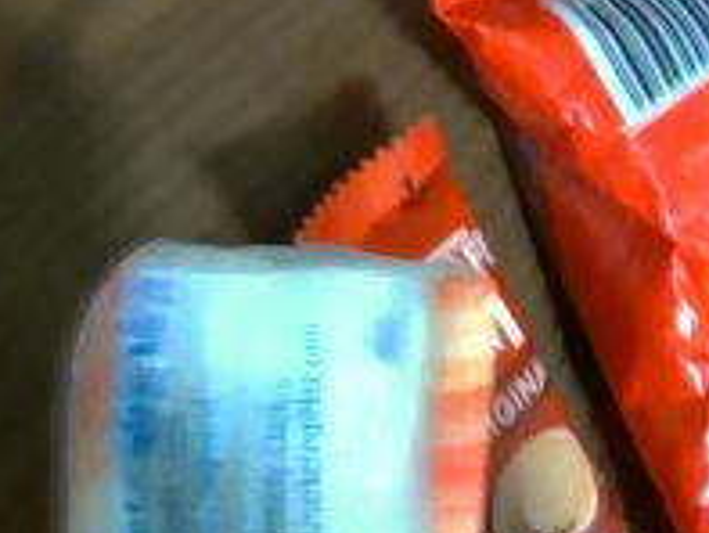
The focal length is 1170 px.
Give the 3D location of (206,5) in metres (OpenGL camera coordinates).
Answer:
(-0.020, 0.035, -0.159)

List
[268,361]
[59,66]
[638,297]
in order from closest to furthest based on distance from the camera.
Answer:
[268,361]
[59,66]
[638,297]

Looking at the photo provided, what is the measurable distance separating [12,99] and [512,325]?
0.235 feet

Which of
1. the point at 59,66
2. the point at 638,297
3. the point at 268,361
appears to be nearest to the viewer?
the point at 268,361

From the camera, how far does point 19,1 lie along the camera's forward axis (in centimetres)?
14.5

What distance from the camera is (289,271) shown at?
0.249 ft

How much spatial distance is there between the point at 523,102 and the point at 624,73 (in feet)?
0.044

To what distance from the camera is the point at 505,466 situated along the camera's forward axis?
6.04 inches

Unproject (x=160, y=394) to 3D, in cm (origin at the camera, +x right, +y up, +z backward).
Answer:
(-1.2, -0.8, -7.3)

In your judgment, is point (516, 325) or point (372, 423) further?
point (516, 325)

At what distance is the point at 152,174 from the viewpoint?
0.497ft

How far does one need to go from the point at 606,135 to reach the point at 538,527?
5.2 centimetres

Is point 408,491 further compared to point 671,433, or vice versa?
point 671,433

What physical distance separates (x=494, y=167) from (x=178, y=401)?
115 millimetres

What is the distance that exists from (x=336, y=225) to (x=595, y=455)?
0.062 metres

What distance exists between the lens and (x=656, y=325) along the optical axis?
0.169 m

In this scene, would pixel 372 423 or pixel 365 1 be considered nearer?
pixel 372 423

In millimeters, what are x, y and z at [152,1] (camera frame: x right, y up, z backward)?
(-27, 34, -155)

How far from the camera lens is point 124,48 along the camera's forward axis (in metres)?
0.152

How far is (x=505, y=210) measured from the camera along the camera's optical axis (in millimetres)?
181

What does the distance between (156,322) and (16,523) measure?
74 millimetres

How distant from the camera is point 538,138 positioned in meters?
0.168

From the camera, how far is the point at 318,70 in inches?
6.58
